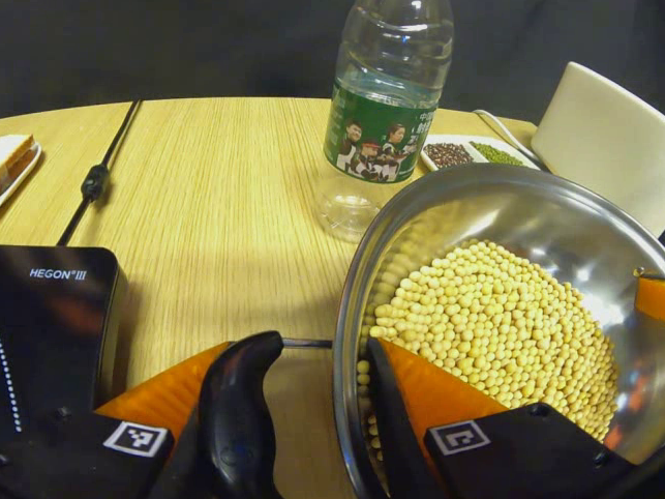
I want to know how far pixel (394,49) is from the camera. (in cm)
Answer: approx. 15.0 centimeters
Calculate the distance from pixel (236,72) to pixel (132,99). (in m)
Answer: approx. 0.188 meters
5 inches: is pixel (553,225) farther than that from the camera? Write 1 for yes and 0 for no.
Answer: 1
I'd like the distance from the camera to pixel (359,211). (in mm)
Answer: approx. 242 millimeters
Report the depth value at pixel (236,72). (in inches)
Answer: approx. 17.4 inches
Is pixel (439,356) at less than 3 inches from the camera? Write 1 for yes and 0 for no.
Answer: 0
